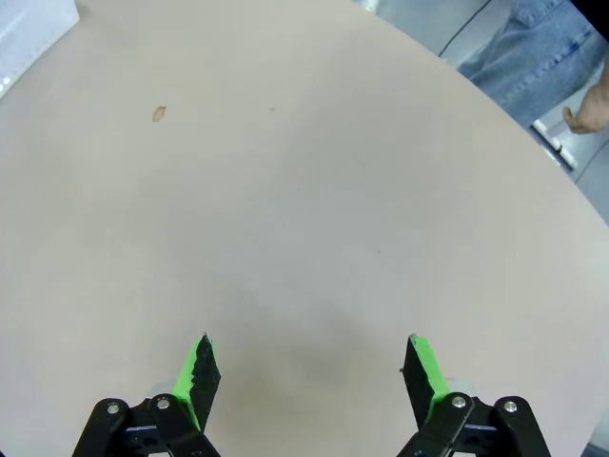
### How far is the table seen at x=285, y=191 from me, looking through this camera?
26.8cm

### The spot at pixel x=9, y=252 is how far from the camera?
22.1cm

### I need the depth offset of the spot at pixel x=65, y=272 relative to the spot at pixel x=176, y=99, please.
-4.2cm

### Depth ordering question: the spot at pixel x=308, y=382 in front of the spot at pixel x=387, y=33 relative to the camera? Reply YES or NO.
YES

